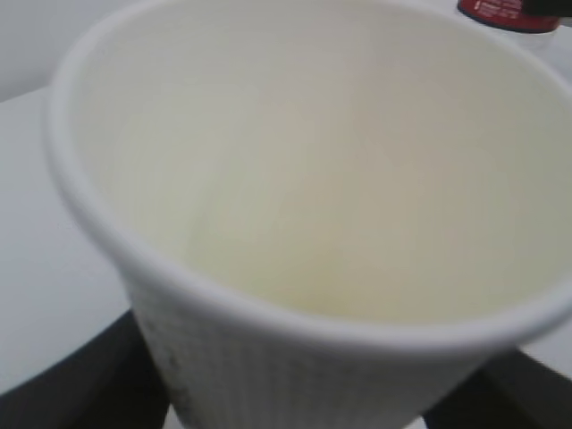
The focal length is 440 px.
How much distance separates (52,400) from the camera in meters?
0.066

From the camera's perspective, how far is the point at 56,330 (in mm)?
202

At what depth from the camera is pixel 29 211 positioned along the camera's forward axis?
25.9cm

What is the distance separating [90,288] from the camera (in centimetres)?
22.2

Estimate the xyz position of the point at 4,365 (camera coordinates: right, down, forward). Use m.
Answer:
(-0.119, 0.070, 0.187)

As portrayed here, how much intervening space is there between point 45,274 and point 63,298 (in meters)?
0.020

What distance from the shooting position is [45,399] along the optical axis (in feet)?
0.217

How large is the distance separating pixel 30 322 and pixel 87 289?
0.090 feet

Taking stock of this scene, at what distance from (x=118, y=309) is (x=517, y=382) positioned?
0.186 metres

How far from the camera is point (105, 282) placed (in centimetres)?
22.5

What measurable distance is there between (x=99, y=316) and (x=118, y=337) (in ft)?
0.463

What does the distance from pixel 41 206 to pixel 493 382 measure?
264 mm

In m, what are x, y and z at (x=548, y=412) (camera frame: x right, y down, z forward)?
(0.039, 0.032, 0.066)

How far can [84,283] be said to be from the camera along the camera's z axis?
0.733 feet

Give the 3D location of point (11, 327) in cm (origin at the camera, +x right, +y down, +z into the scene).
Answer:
(-12.4, 5.8, 20.1)

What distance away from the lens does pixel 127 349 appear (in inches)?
3.19

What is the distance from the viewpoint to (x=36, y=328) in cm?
20.2

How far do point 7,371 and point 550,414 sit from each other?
7.91 inches
